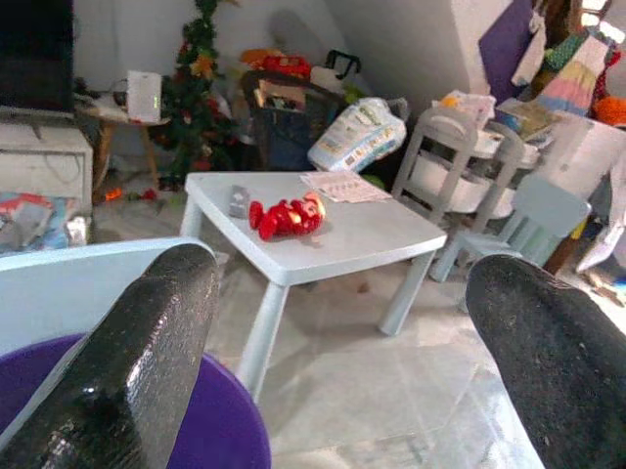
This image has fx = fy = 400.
the spot at [370, 139] camera distance ... 62.5 inches
range the spot at [94, 277] to the spot at [535, 391] ... 18.8 inches
the spot at [94, 277] z distance from camera ... 17.8 inches
depth at the spot at [339, 153] ... 62.7 inches
the spot at [493, 324] to the spot at [370, 139] straight line ... 61.4 inches
the spot at [535, 391] depth estimate ... 3.0 inches
the spot at [48, 269] / the spot at [284, 264] distance ... 19.6 inches
nearer item, the spot at [48, 269] vs the spot at [493, 324] ... the spot at [493, 324]
